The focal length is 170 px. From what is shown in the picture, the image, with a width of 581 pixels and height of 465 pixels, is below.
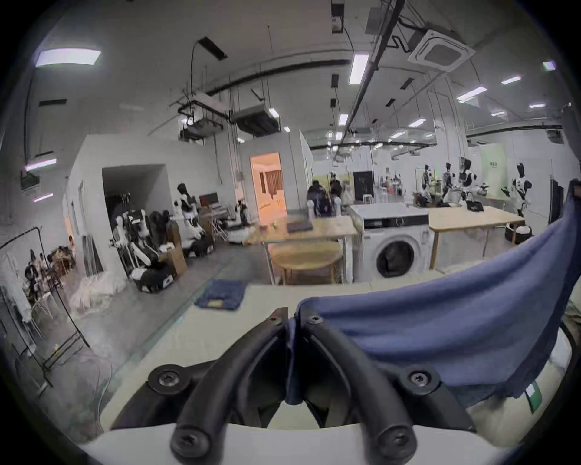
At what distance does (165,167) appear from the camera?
3.623 m

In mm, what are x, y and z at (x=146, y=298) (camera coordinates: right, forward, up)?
(-2134, 1836, -964)

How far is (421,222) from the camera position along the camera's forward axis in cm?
109.8

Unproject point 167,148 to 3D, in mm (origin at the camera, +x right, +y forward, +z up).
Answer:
(-3430, 3627, 2368)

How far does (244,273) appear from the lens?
8.062ft

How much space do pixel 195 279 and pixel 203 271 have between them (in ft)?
0.932

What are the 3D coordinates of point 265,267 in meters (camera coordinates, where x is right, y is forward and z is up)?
(-0.394, 2.597, -0.524)

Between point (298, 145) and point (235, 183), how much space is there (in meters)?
2.638

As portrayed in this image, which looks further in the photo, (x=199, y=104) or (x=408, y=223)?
(x=199, y=104)

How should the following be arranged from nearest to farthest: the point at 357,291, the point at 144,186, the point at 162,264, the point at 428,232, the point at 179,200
the point at 357,291 < the point at 428,232 < the point at 162,264 < the point at 179,200 < the point at 144,186

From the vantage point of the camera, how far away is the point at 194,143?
15.294ft

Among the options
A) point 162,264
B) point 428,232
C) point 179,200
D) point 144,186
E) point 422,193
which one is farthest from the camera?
point 422,193

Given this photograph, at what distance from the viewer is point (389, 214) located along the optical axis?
1.175 m

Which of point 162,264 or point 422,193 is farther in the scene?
point 422,193

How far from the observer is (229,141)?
5.310 m

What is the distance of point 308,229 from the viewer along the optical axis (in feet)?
4.940

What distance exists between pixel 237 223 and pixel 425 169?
681.8 cm

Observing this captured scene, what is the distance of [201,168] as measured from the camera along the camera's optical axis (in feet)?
16.434

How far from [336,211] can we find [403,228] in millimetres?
1478

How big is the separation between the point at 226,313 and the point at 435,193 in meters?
6.803

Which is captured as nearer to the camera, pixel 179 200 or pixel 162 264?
pixel 162 264

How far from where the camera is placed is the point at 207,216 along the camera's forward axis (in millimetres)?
4111

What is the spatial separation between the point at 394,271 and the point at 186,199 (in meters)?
3.645
